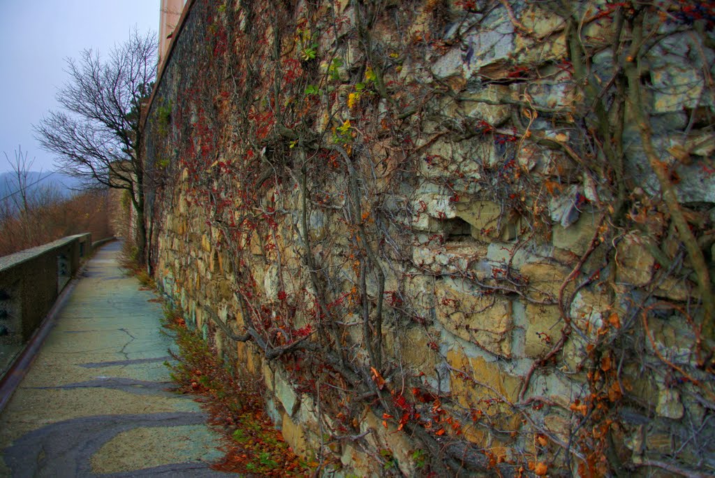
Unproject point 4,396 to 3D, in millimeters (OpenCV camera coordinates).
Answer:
(-2577, 1150, 3631)

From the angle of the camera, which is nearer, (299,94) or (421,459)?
(421,459)

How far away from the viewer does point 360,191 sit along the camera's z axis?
2283mm

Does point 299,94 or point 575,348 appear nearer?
point 575,348

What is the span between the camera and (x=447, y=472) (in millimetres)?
1725

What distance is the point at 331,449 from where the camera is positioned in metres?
2.49

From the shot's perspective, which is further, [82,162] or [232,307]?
[82,162]

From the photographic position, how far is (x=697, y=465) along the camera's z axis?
3.85 ft

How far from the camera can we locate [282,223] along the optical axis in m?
3.22

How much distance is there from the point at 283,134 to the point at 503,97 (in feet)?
5.54

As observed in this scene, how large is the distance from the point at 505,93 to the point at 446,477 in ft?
4.28

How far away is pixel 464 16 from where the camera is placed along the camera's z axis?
5.59ft

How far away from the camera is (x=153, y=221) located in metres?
9.93

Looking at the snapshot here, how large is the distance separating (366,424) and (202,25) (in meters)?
4.96

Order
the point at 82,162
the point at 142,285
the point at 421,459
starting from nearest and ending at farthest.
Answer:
the point at 421,459
the point at 142,285
the point at 82,162

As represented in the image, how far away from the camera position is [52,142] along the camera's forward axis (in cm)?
1359

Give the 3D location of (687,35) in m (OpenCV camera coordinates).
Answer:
(0.79, -0.49, 1.19)

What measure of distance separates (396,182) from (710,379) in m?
1.25

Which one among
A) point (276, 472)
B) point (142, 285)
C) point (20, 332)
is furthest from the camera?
point (142, 285)

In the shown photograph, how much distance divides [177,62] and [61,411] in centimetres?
520

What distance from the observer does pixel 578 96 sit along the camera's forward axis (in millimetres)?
1370

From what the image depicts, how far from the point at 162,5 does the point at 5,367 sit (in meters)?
11.5

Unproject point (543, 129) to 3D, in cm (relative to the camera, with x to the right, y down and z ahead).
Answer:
(55, -32, 146)
